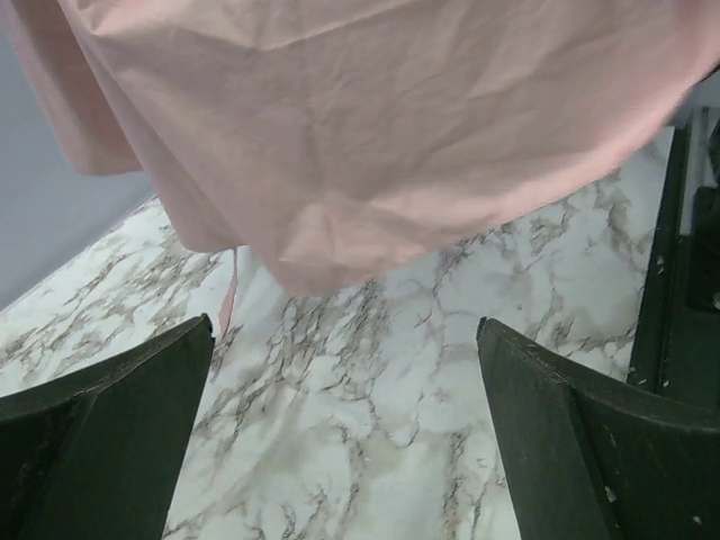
Question: The surface at <180, 494> or the surface at <149, 485>, farther from camera?
Answer: the surface at <180, 494>

Question: Judging by depth only, is the surface at <441, 349> nearer to the viewer than the surface at <35, 467>?
Answer: no

Question: Which one's nearer, the surface at <694, 228> or the surface at <257, 431>?
Answer: the surface at <257, 431>

Question: Along the viewing direction, how far away is the surface at <494, 504>? (Unit: cm)
Answer: about 33.3 cm

